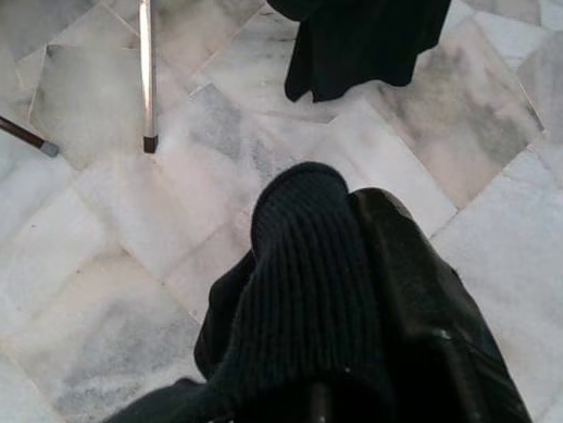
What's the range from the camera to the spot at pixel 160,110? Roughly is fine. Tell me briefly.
I'd say 864 mm.
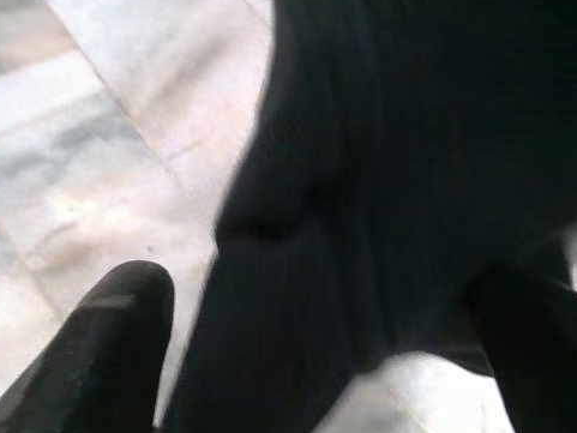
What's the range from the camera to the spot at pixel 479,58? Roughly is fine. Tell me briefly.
I'd say 76 mm.
